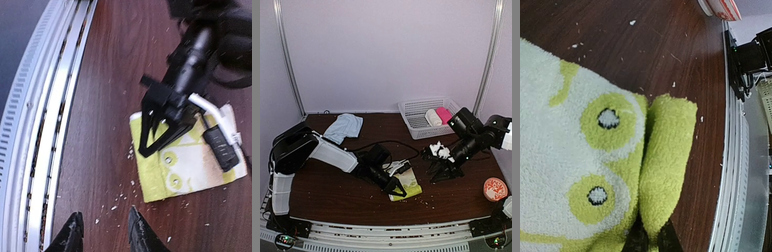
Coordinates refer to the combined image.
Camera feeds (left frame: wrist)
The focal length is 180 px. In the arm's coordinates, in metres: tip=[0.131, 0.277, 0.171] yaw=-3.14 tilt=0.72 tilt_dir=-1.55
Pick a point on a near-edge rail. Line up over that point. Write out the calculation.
Near-edge rail: pixel (38, 157)
Spot straight below the gripper: (108, 195)
Gap right in the picture ≈ -0.110 m
Gap up in the picture ≈ 0.056 m
Picture right, in the arm's axes = (cos(yaw), sin(yaw)) = (cos(-3.14), sin(-3.14)) = (-1.000, -0.002)
Picture up, in the arm's axes = (-sin(yaw), cos(yaw)) = (0.002, -1.000)
Move = gap right * picture right + gap up * picture up = -0.110 * (-1.000, -0.002) + 0.056 * (0.002, -1.000) = (0.110, -0.056) m
Target = tip + move = (0.131, 0.277) + (0.110, -0.056) = (0.241, 0.221) m
Length of the move = sqrt(0.110^2 + (-0.056)^2) = 0.123 m
Lined up before the move (within 0.02 m)? 0.123 >= 0.02, so no
